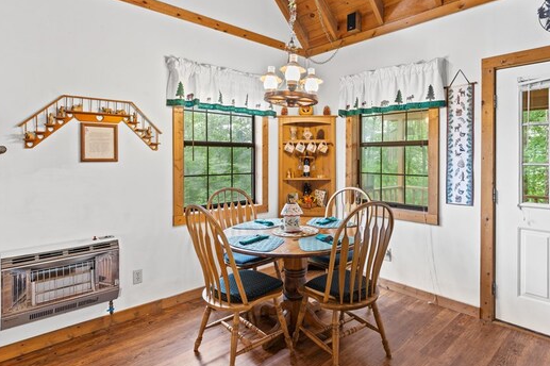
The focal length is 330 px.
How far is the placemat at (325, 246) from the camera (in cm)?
228.9
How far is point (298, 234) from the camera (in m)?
2.604
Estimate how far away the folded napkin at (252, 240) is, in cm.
240.7
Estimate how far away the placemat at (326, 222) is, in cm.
290.8
